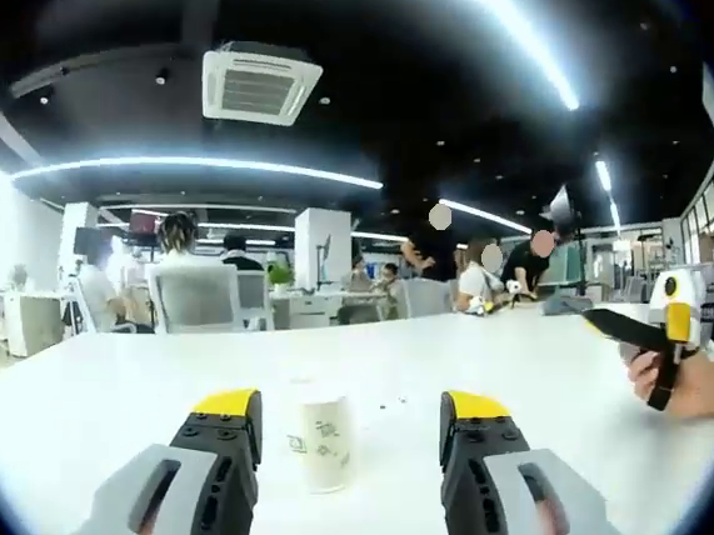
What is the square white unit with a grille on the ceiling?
An air conditioner
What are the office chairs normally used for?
They are normally used for sitting on.
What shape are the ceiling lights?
They are long, thin strips.
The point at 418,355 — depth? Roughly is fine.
54 centimeters
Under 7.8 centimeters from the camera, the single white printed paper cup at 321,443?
No
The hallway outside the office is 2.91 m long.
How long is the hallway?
The hallway is 2.91 m long.
